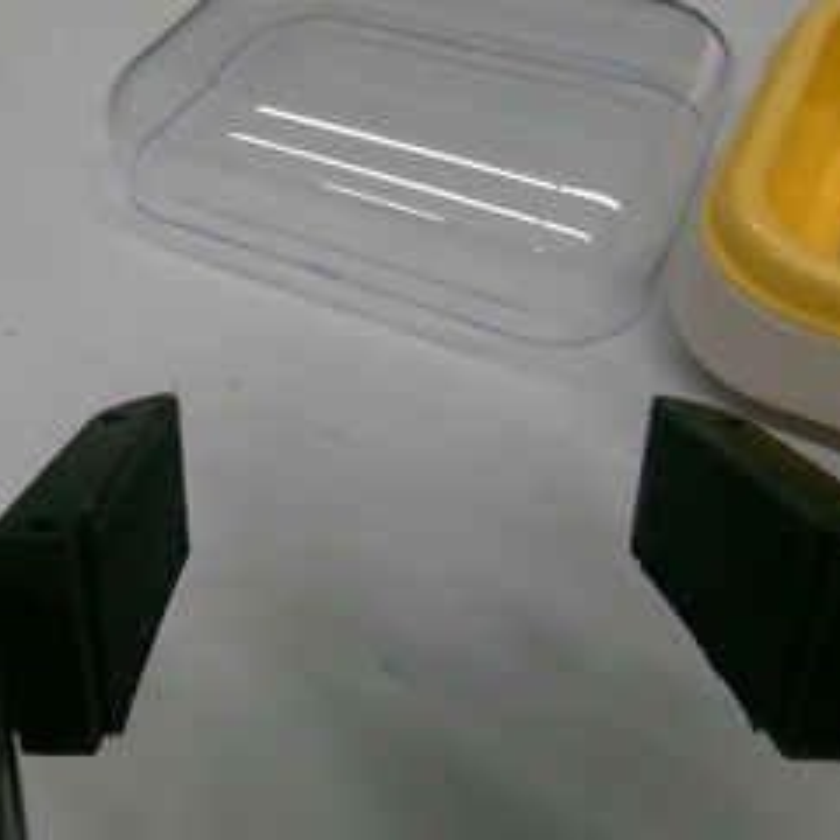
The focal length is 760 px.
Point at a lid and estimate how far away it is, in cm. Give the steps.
Position in the image: (442, 148)
Edges: (124, 171), (698, 171)
Apparent span = 698 − 124 = 574 px
True span ≈ 14.0 cm
Distance from the camera = focal length × true span ÷ apparent span = 760 × 14.0 ÷ 574 = 18.5 cm
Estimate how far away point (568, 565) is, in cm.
12.7
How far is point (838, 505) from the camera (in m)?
0.070
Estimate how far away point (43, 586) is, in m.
0.066
